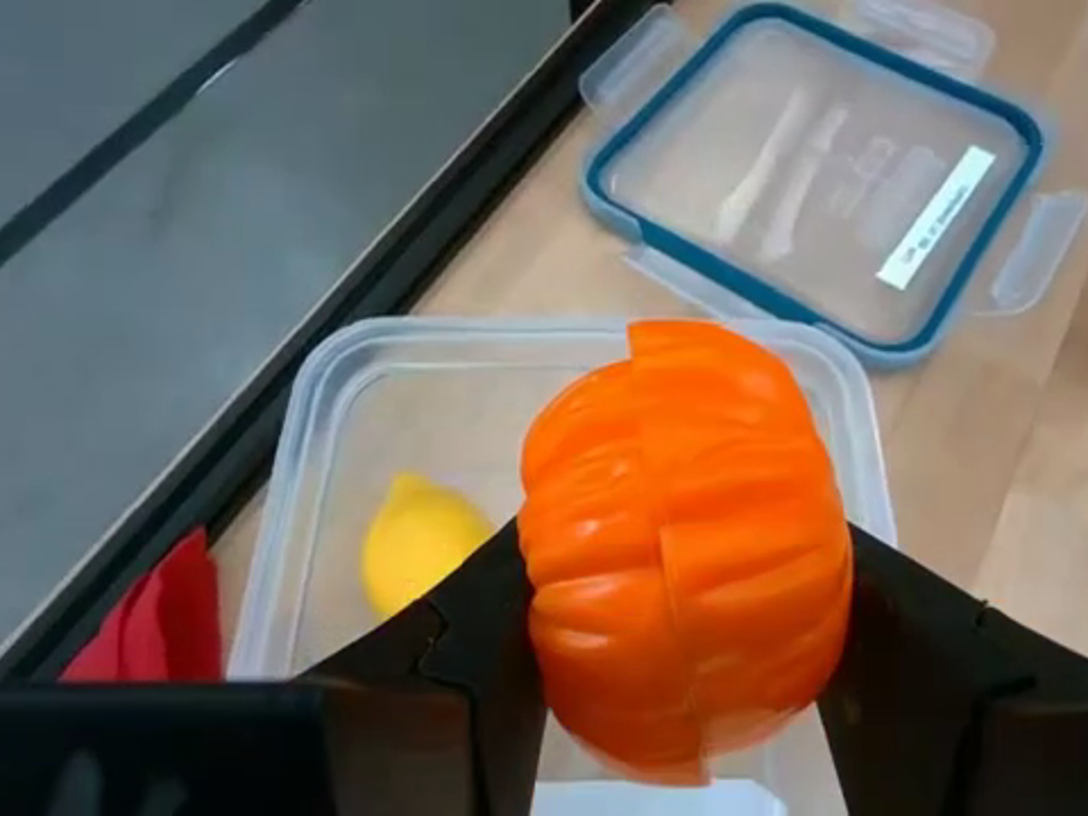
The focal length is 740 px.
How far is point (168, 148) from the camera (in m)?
1.10
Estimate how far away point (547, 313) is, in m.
0.30
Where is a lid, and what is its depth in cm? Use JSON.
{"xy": [817, 164], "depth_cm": 33.4}
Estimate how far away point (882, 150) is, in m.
0.34
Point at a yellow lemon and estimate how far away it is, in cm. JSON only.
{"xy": [422, 545], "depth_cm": 21.8}
